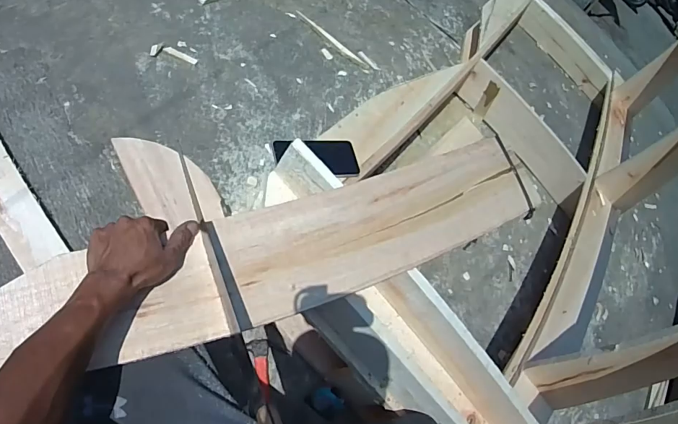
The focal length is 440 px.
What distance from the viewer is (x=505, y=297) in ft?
3.58

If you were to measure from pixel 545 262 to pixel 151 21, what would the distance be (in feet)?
4.27

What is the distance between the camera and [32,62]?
2.727ft

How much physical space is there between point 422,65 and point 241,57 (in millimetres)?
592

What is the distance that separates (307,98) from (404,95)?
0.826 feet

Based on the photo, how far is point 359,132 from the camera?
0.89 meters

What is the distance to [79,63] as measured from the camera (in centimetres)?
88.5

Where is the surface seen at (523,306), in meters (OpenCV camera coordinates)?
(0.515, 0.260, 1.119)

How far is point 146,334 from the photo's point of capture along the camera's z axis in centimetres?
46.6

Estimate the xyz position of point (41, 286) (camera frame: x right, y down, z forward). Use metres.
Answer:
(-0.342, 0.100, 0.434)

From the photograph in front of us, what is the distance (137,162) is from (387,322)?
1.877 ft

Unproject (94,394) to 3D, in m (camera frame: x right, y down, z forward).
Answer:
(-0.262, 0.221, 0.422)

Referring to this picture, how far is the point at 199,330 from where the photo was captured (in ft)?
1.61

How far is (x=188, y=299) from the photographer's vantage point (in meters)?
0.50

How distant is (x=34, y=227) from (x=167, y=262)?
1.381 feet

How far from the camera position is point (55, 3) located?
0.92 meters

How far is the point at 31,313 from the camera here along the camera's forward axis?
0.42 meters
